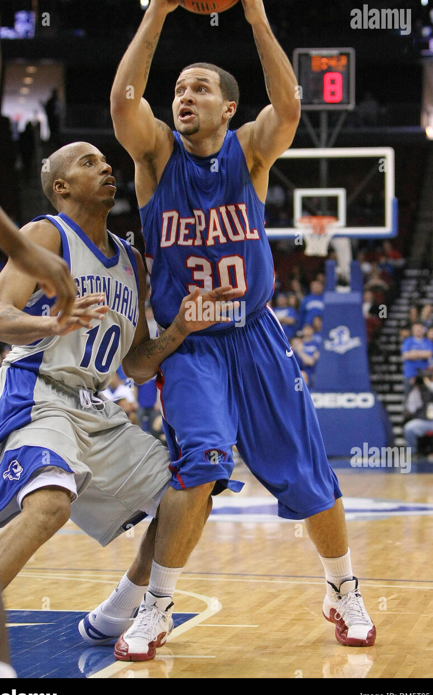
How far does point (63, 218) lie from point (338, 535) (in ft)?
5.96

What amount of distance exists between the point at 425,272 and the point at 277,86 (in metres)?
16.5

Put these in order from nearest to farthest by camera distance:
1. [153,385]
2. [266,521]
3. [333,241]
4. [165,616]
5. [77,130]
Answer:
[165,616] → [266,521] → [153,385] → [333,241] → [77,130]

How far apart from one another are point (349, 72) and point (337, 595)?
29.7ft

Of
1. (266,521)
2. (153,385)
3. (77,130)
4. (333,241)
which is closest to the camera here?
(266,521)

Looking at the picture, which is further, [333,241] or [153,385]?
[333,241]

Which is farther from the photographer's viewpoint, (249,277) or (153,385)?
(153,385)

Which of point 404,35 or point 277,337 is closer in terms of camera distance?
point 277,337

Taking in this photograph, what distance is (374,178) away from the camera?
2148 centimetres

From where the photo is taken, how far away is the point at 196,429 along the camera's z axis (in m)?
3.60

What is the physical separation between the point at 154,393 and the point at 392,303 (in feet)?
22.7

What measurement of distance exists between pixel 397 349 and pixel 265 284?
44.3ft

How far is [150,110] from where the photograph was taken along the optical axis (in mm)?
3829

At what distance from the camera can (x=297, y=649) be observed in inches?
148

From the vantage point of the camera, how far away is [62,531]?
759 centimetres

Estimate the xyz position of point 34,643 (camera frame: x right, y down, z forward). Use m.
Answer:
(-0.78, 1.27, 3.85)

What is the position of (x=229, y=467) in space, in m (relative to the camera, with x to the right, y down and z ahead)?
(0.06, 0.49, 3.67)

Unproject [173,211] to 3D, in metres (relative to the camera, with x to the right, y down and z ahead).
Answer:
(-0.19, -0.58, 3.83)

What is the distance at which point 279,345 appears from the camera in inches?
155

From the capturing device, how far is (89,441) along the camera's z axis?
3.63m

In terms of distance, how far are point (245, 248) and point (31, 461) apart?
1284mm

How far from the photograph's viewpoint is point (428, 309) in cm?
1473

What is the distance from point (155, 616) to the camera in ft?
12.0
